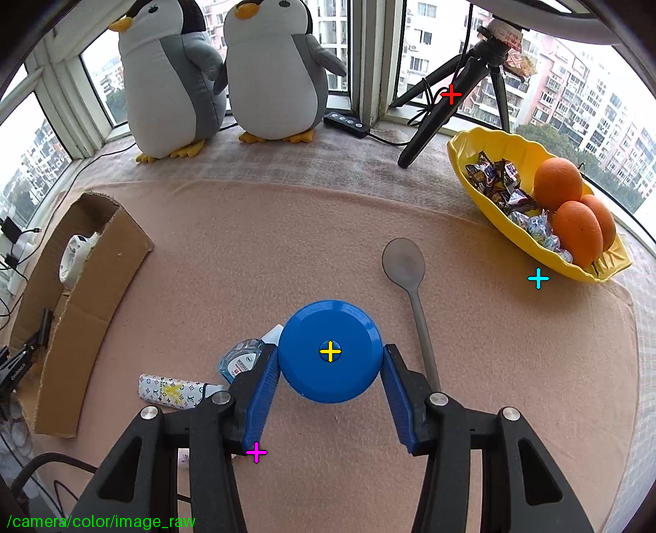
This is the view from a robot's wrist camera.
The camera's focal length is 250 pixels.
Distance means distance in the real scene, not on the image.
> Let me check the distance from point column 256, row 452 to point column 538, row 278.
300 mm
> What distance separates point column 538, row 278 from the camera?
195 mm
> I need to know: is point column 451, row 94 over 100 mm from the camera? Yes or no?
yes
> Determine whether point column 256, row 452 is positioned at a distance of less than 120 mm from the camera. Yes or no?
no
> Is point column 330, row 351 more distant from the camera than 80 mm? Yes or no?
yes
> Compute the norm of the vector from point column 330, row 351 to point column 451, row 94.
267 mm
